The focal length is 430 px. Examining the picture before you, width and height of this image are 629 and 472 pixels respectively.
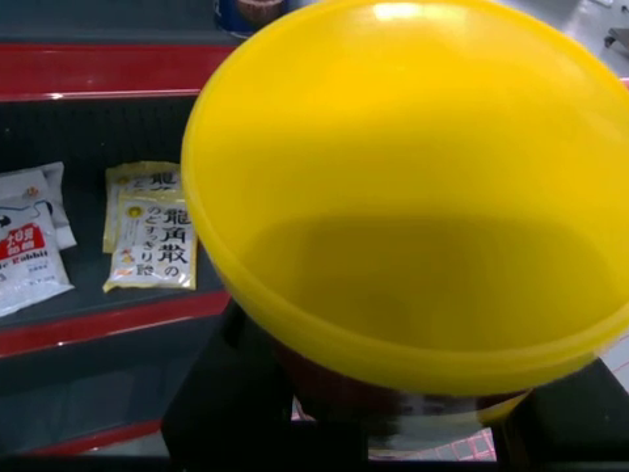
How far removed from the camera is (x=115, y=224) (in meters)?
0.714

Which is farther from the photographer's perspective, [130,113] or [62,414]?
[62,414]

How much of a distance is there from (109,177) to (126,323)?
26.8 centimetres

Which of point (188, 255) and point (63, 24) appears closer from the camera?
point (63, 24)

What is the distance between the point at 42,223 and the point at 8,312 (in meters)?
0.134

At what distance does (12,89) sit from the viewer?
336mm

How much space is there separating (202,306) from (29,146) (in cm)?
39.2

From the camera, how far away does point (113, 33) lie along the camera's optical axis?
1.144 ft

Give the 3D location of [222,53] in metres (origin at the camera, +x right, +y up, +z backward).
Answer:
(-0.077, 0.153, -0.366)

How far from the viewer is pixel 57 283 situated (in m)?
0.650

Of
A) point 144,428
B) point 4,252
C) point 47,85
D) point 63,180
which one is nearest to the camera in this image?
point 47,85

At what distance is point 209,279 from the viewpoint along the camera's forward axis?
693 mm

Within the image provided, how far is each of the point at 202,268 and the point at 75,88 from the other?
0.393 metres

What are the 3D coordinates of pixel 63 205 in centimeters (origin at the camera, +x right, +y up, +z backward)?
(-41.4, 5.1, -74.0)

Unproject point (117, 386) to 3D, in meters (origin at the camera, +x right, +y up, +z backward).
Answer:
(-0.422, -0.324, -0.952)

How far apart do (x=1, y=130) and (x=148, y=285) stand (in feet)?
1.123

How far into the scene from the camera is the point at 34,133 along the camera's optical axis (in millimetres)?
725

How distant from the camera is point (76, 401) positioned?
36.57 inches

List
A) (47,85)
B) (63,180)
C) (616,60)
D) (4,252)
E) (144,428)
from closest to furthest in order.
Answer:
(47,85) < (4,252) < (63,180) < (144,428) < (616,60)

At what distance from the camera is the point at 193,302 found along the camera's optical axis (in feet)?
2.250

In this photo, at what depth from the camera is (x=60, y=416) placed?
913mm

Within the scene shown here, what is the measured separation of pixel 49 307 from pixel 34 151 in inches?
11.02

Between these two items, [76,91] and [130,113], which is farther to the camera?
[130,113]
